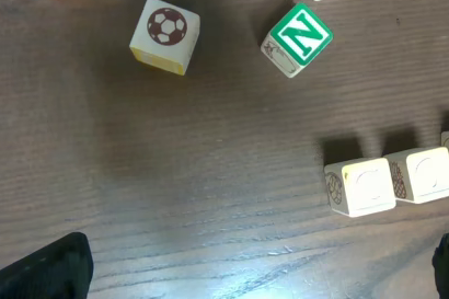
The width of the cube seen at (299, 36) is 3.9 centimeters.
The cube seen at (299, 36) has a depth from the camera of 20.7 centimeters.
